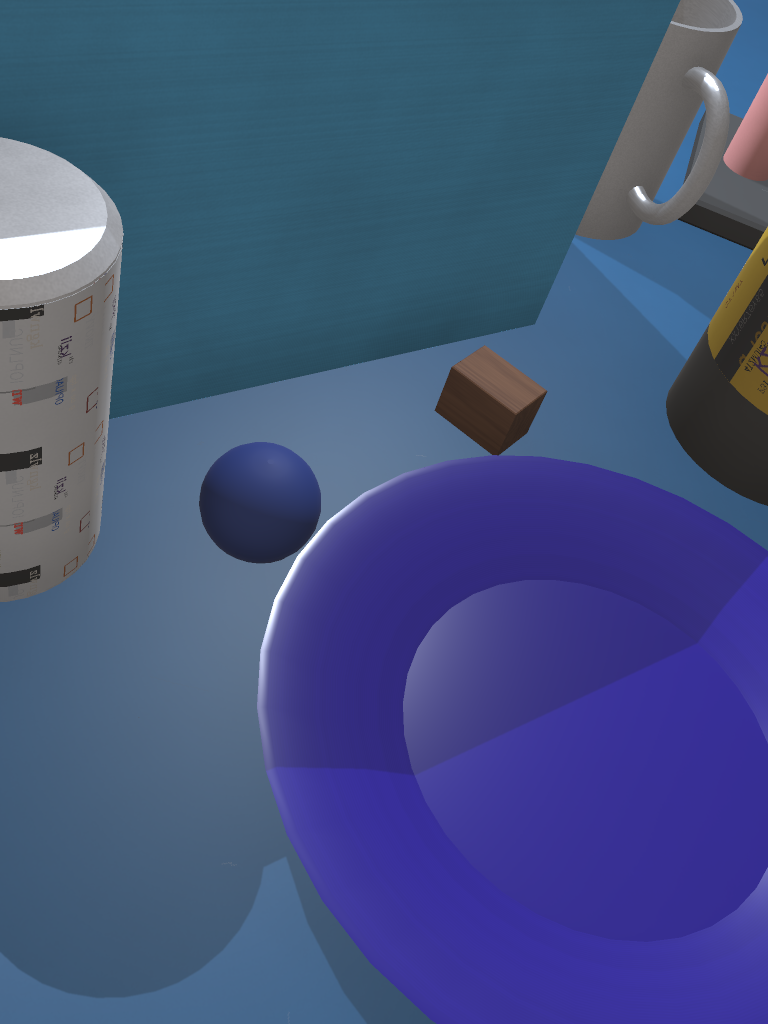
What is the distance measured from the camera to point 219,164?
326mm

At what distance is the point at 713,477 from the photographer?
44.7 centimetres

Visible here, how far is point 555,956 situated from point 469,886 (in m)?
0.029

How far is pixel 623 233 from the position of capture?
552 mm

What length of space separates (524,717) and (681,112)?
0.315 meters

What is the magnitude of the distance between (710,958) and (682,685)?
0.094m

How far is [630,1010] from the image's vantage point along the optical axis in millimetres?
280

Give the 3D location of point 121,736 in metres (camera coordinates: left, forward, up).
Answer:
(0.075, 0.307, -0.064)

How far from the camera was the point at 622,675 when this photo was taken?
362 millimetres

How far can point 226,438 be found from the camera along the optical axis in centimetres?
39.4

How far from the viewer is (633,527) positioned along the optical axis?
0.397 m

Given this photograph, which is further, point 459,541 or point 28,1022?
point 459,541

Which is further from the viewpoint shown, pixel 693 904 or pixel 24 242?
pixel 693 904

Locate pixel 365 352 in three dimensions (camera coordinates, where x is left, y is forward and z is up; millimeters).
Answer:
(8, 436, 65)

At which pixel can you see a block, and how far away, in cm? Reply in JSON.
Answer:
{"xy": [490, 400], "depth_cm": 40.9}

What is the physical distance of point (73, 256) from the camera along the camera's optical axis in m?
0.250

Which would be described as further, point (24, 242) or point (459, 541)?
point (459, 541)

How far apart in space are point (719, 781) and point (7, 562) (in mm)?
231
